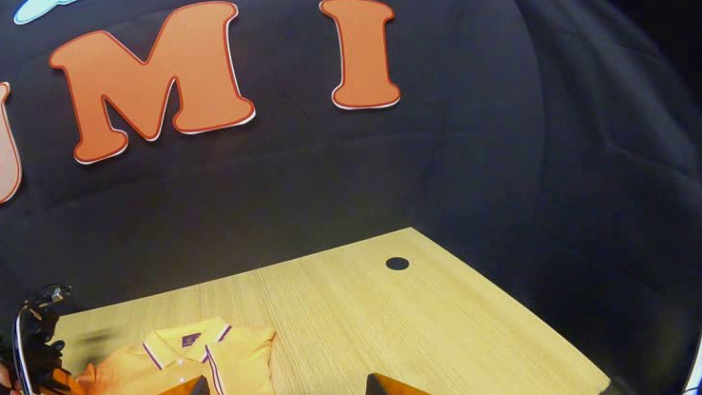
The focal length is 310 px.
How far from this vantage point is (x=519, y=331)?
0.420 m

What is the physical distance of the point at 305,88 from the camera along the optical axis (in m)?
0.556

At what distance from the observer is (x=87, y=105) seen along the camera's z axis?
1.228ft

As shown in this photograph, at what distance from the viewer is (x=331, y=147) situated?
632 millimetres

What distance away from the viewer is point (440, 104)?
0.686m

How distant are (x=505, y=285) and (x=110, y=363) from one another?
3.882ft

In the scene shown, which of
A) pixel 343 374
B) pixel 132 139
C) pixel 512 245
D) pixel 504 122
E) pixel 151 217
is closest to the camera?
pixel 343 374

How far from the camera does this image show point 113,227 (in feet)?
1.600

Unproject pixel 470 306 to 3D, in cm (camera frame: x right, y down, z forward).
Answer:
(23.1, 20.9, 50.7)

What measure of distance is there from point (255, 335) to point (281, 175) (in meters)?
0.356

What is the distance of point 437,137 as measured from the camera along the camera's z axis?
723 millimetres

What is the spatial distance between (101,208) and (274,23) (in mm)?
533

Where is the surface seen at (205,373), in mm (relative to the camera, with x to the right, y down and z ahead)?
(-214, 304, 359)

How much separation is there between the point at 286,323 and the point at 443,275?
13.45 inches

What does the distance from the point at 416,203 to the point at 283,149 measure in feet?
1.252

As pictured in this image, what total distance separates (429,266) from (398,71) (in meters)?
0.481

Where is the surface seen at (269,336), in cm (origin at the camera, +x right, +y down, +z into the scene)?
(-12.8, 25.8, 44.4)

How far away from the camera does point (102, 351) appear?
375 millimetres

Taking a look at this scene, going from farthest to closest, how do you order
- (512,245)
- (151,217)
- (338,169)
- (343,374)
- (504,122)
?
(512,245) → (504,122) → (338,169) → (151,217) → (343,374)

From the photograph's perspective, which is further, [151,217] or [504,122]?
[504,122]

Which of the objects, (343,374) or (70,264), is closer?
(343,374)

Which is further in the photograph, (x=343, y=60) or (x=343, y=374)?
(x=343, y=60)

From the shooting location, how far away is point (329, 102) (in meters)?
0.589
